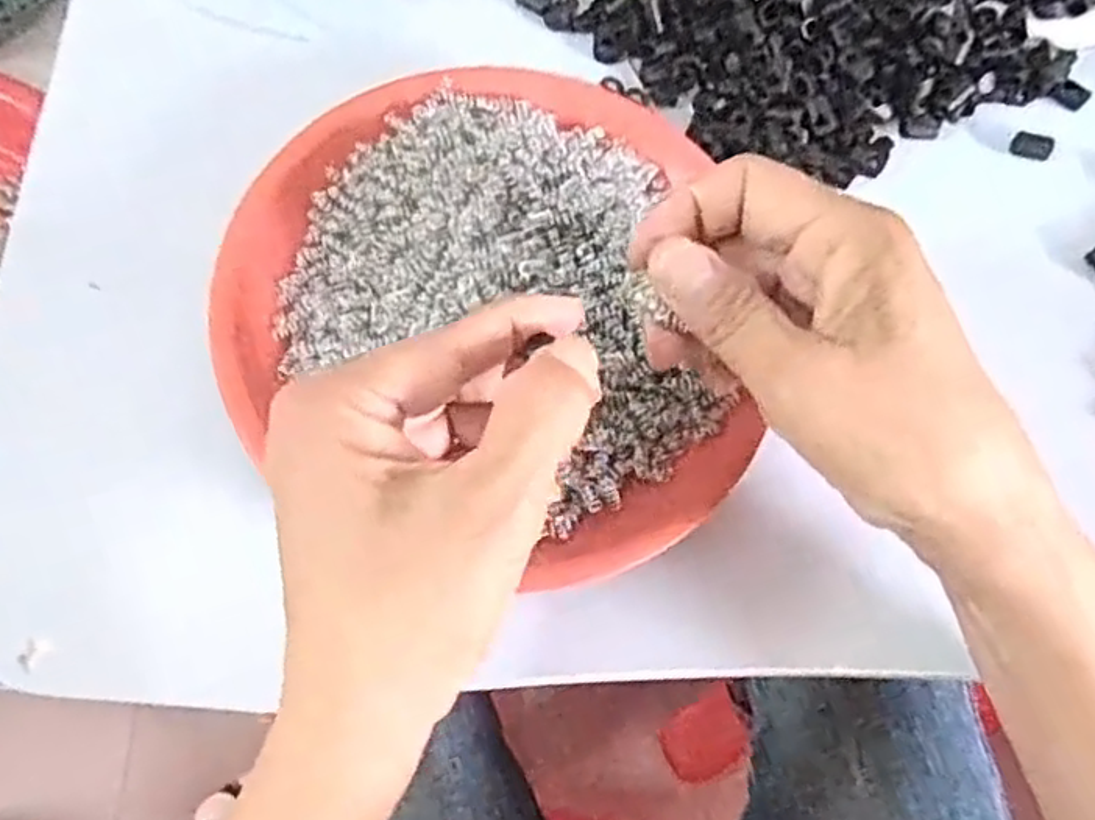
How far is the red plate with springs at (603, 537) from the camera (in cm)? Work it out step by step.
Opposite edges: (225, 410), (756, 410)
Real size ≈ 18.9 cm
Size in pixels = 756 - 225 = 531 px
Focal length ≈ 940 px
Depth = focal length · real size / size in pixels = 940 · 18.9 / 531 = 33.5 cm
